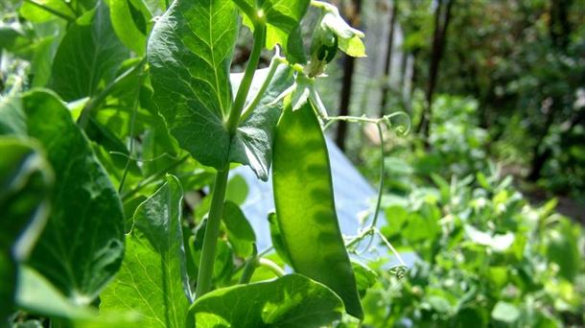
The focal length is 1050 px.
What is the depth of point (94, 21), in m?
0.475
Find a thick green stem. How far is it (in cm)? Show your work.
Position in the image: (225, 172)
Edges: (197, 296), (258, 24)
Size in pixels = √((258 - 197)² + (296 - 24)²) = 279 px
True size ≈ 9.6 cm
Distance = focal length × true size / size in pixels = 1050 × 9.6 / 279 = 36.1 cm
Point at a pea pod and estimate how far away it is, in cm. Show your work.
Position in the image: (311, 206)
Edges: (286, 106), (349, 314)
Size in pixels = √((349 - 286)² + (314 - 106)²) = 217 px
True size ≈ 7.8 cm
Distance = focal length × true size / size in pixels = 1050 × 7.8 / 217 = 37.7 cm
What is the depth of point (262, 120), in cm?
37.7
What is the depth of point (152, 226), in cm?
34.2
